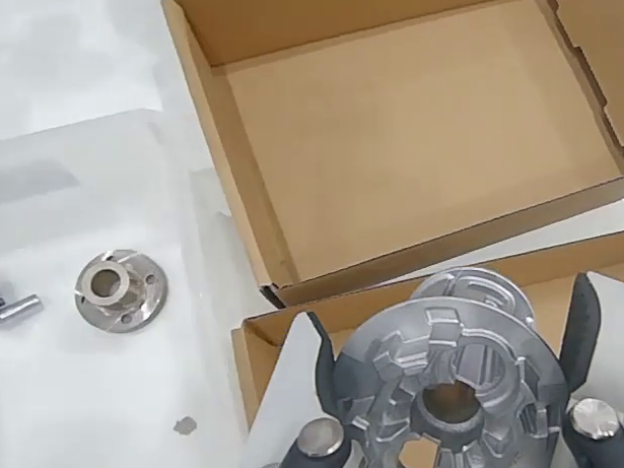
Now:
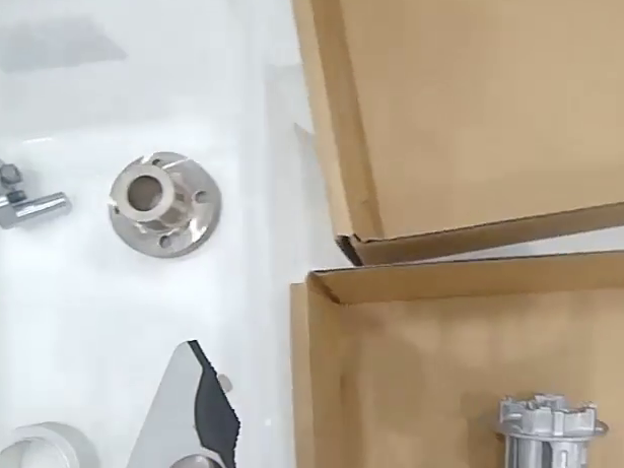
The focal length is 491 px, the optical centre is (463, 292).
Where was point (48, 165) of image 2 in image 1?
[19, 276]
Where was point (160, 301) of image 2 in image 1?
[127, 367]
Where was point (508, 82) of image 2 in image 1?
[381, 154]
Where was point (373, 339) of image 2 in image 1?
hidden
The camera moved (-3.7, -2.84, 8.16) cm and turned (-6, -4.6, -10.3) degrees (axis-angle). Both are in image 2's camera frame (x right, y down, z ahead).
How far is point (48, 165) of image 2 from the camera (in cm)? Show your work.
Same point in image 1: (19, 276)
Lens distortion: too large to triangulate
Depth: about 26.2 cm
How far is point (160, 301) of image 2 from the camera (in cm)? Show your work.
Same point in image 1: (127, 367)
Lens distortion: small
With the camera's turn undone = (127, 367) rotated by (6, 4.6, 10.3) degrees = (180, 258)
Shift in y = 258 - 301 = -43 px
Pixels from centre = 258 - 292 = -34 px
Depth = (focal length * move down - pixels from centre * move ahead) / shift = (491 * (-2.84) - (-34) * 8.16) / (-43) = (-1394.44 - (-277.44)) / (-43) = -1117 / (-43) = 26.0 cm
